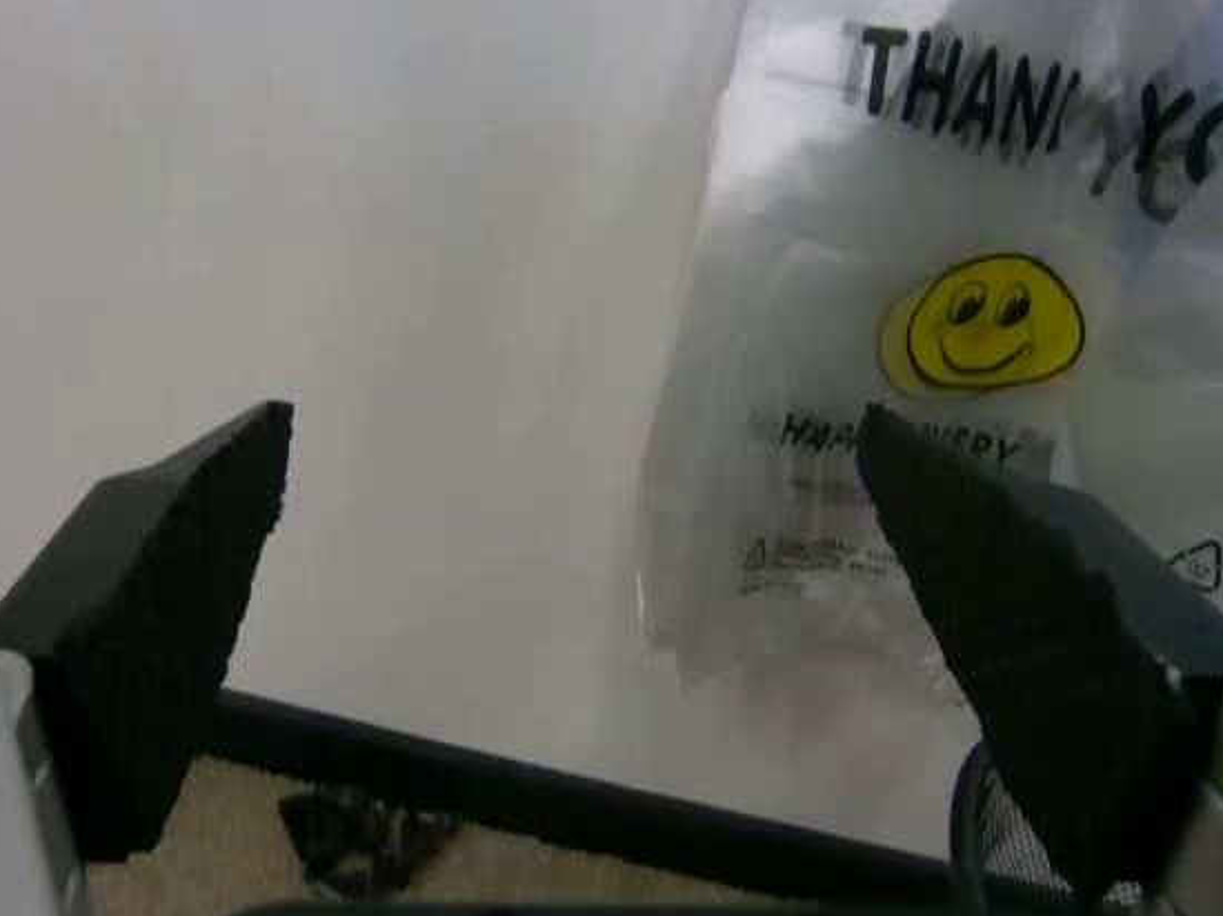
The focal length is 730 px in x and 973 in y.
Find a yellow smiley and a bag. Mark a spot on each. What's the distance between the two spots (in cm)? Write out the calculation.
Yellow smiley: at (997, 321), depth ≈ 38.5 cm
Bag: at (963, 223), depth ≈ 35.8 cm
Offset across the image ≈ 4.8 cm
Depth offset = 38.5 - 35.8 = 2.7 cm
Total distance = √(offset across the image² + depth offset²) = √(4.8² + 2.7²) = 5.5 cm
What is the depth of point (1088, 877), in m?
0.08
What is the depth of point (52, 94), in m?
0.41
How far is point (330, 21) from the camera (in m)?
0.39
